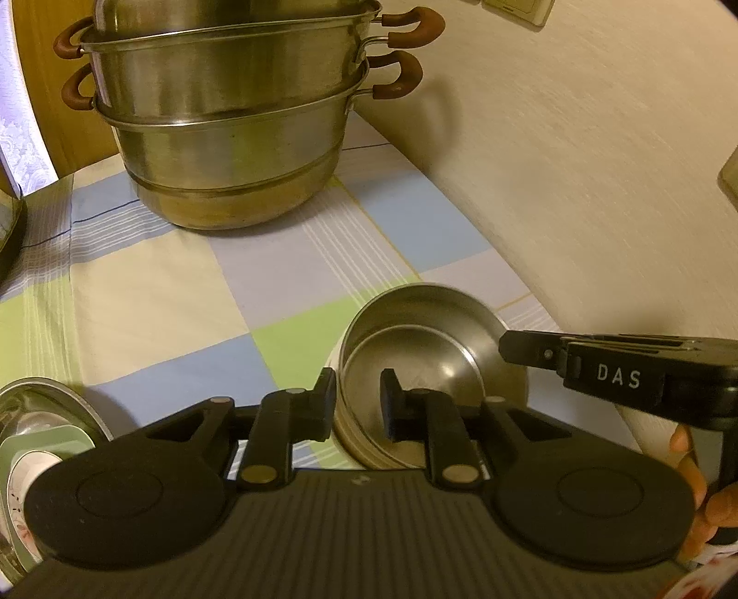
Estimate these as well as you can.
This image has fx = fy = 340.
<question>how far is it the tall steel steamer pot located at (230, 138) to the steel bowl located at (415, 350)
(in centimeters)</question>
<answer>20.6 cm</answer>
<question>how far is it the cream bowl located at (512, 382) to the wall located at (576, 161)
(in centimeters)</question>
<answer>23.0 cm</answer>
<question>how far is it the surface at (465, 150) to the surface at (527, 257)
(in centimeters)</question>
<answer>15.0 cm</answer>
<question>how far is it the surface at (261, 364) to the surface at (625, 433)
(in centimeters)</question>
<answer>39.5 cm</answer>
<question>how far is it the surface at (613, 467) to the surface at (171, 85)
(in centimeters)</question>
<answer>29.4 cm</answer>
